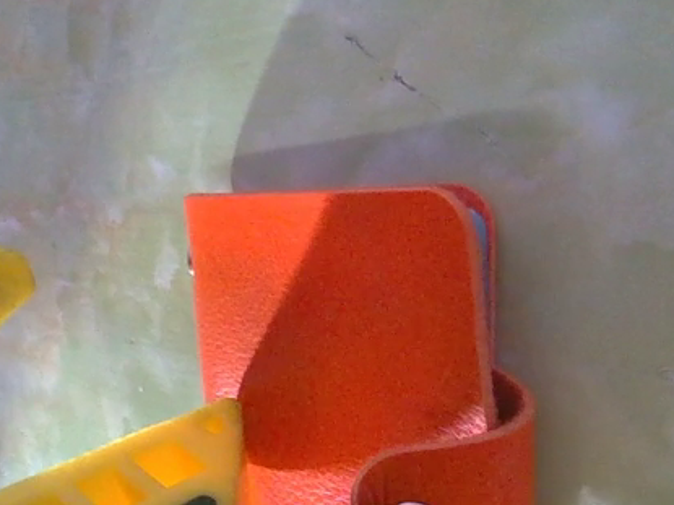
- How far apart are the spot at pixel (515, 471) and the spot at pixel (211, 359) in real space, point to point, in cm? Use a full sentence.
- Taking depth into account, the spot at pixel (515, 471) and the spot at pixel (211, 359) are 7.1 cm apart.
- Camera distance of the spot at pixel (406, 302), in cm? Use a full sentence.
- The camera sees the spot at pixel (406, 302) at a depth of 10.2 cm.
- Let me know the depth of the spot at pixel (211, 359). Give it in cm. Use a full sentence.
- The spot at pixel (211, 359) appears at a camera distance of 13.7 cm.
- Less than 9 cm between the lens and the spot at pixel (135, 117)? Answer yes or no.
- No
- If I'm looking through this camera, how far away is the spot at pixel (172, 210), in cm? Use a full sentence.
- The range from the camera to the spot at pixel (172, 210) is 15.6 cm.
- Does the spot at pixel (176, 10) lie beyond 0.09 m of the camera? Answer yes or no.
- Yes
